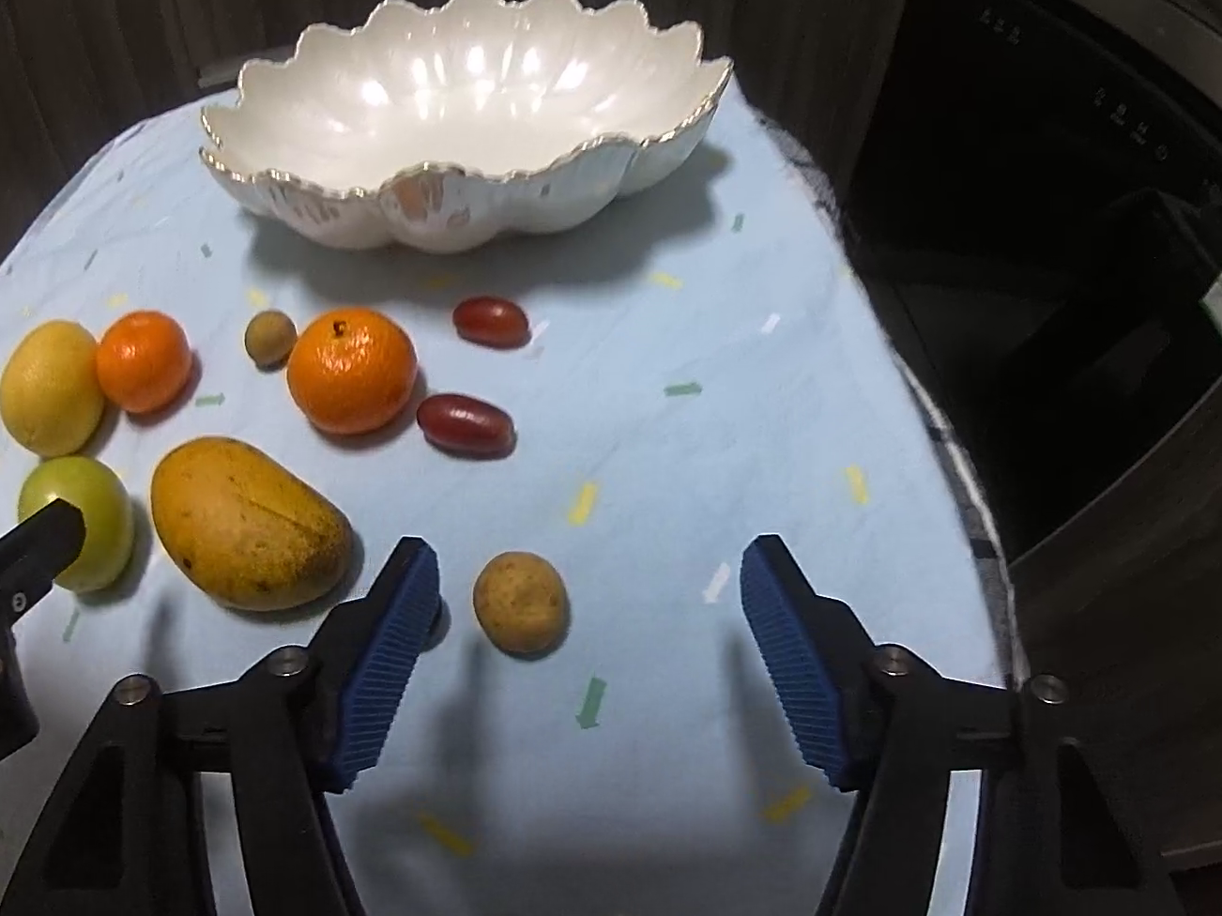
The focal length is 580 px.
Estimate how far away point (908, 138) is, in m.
0.600
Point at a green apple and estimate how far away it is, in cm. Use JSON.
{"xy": [98, 507], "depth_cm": 13.6}
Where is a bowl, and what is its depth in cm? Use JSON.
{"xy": [467, 121], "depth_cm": 33.5}
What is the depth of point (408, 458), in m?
0.193
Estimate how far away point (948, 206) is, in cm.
54.8
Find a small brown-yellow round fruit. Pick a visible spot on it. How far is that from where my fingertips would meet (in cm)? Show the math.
Where the fingertips would meet: at (594, 554), depth: about 12.9 cm
Small brown-yellow round fruit: at (520, 591), depth: about 14.5 cm
Forward = object depth - fingertip depth = 14.5 - 12.9 = 1.6 cm
Right of the fingertips: about -1.9 cm
Down from the fingertips: about 1.5 cm
Straight-line distance = sqrt(forward^2 + right^2 + down^2) = sqrt(1.6^2 + (-1.9)^2 + 1.5^2) = 2.9 cm
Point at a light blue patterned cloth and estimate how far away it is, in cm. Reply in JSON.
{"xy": [504, 832], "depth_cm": 12.0}
